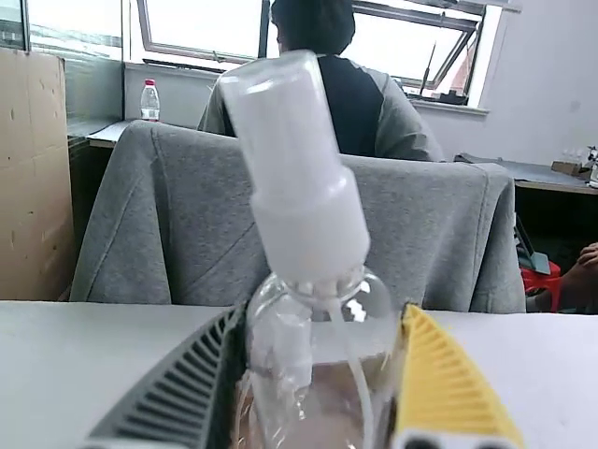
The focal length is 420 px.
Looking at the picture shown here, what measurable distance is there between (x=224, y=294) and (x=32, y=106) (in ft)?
2.563

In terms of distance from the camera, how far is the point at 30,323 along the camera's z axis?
44.7 centimetres

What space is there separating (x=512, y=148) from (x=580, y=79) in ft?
1.789

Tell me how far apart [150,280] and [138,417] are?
44.5 cm

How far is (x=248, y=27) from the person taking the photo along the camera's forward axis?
241.5 centimetres

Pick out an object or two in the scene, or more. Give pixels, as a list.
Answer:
- tilted spray-topped bottle [304,310]

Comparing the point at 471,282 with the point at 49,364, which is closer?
the point at 49,364

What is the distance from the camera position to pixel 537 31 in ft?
8.084

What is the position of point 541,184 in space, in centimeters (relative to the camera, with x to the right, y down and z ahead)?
(106.8, -18.2, 188.3)

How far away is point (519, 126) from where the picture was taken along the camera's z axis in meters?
2.641

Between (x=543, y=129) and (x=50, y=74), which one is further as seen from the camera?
(x=543, y=129)

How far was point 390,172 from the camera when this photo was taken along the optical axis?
47.9 centimetres

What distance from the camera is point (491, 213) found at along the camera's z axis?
507 millimetres

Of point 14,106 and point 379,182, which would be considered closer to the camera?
point 379,182

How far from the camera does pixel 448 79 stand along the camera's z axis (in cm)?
259.5

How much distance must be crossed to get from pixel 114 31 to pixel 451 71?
190.3 centimetres

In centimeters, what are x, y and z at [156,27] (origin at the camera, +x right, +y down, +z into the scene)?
(-82.2, -112.5, 240.8)

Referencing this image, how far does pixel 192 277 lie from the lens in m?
0.508
